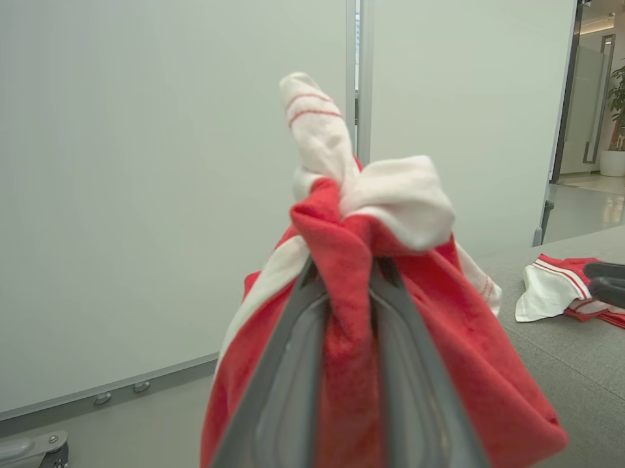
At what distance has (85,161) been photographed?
644 millimetres

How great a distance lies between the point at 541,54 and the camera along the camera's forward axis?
1.112 m

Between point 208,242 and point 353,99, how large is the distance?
535mm

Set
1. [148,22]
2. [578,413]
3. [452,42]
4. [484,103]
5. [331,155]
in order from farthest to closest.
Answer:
[484,103] → [452,42] → [148,22] → [578,413] → [331,155]

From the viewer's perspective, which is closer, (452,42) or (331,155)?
(331,155)

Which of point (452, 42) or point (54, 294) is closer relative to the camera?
point (54, 294)

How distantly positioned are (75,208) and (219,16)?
49.3cm

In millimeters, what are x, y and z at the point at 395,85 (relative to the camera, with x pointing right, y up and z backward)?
(241, 432, -889)

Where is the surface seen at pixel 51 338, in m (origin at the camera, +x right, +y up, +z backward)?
(-0.550, -0.222, -0.702)

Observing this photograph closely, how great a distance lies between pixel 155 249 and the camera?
0.745 metres

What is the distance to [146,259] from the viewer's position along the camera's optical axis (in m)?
0.742

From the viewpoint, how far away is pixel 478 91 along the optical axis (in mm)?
1025

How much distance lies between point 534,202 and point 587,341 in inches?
43.53

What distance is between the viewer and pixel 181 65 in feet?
2.181

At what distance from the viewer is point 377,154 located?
0.906 metres

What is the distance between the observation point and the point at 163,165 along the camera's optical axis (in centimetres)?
70.5

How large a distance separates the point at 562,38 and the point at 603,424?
144.4 cm
